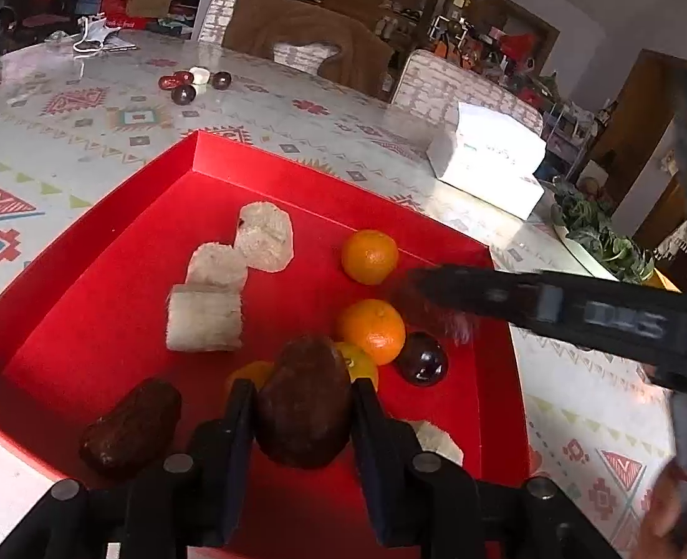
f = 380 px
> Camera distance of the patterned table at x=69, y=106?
The camera is separated from the patterned table at x=69, y=106 by 0.29 m.
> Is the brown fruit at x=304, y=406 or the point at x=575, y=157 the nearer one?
From the camera's viewpoint, the closer of the brown fruit at x=304, y=406 and the point at x=575, y=157 is the brown fruit at x=304, y=406.
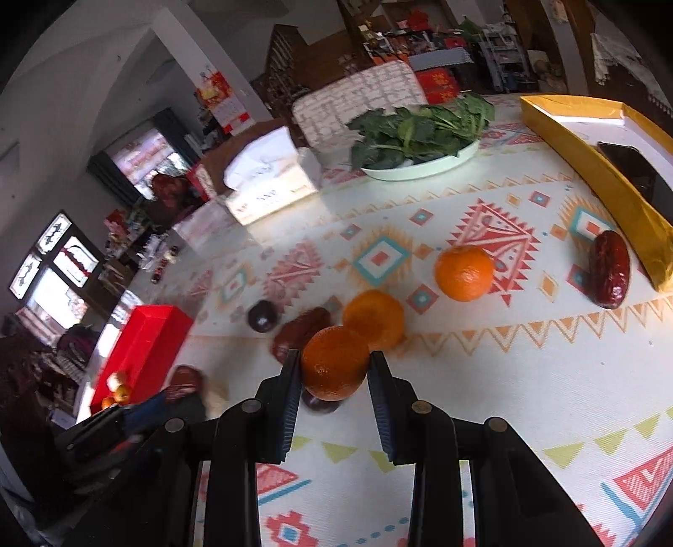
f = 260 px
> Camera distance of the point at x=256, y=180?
The camera is separated from the point at x=256, y=180 by 0.34 m.
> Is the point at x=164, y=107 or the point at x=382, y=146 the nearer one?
From the camera's viewpoint, the closer of the point at x=164, y=107 and the point at x=382, y=146 is the point at x=382, y=146.
